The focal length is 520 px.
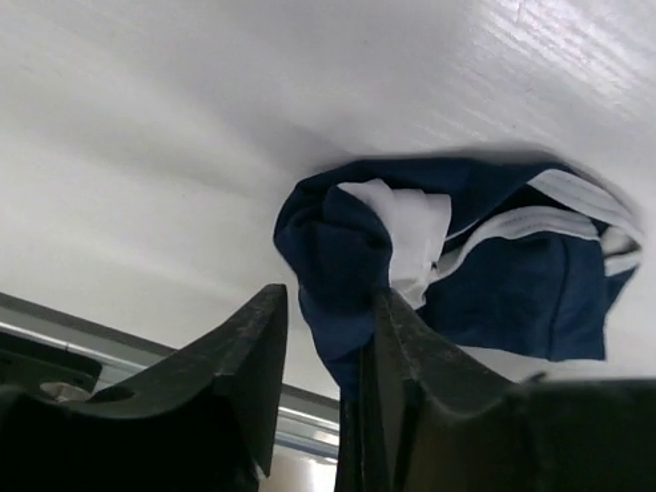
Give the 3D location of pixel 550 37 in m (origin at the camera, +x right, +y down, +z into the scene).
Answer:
(0.054, -0.051, 0.123)

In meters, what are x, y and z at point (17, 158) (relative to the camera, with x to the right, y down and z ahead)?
(-0.107, -0.030, 0.183)

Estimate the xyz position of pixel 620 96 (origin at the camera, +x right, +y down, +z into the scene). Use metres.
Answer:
(0.077, -0.040, 0.133)

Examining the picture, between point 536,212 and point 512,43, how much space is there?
5.9 cm

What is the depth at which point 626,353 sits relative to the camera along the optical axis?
23.5 centimetres

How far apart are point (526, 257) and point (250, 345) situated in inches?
4.11

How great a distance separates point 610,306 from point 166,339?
0.712ft

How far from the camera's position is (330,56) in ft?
0.44

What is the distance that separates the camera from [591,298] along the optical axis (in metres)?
0.19

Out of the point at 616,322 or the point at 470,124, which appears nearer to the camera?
the point at 470,124

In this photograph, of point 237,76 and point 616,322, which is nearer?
point 237,76

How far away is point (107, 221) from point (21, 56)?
0.07m

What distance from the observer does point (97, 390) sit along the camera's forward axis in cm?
7.8

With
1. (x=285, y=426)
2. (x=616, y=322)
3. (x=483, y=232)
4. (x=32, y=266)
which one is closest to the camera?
(x=483, y=232)

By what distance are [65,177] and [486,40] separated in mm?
148

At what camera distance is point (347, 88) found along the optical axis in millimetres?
142

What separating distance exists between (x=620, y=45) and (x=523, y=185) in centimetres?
4.9

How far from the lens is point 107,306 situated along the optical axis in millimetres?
261

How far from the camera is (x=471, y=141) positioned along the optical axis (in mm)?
151

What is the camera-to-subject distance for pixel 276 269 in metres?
0.22

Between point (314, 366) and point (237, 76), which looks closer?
point (237, 76)

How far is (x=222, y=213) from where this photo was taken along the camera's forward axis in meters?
0.19

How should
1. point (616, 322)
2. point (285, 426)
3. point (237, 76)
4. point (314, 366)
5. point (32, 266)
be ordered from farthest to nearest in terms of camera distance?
point (285, 426), point (314, 366), point (32, 266), point (616, 322), point (237, 76)
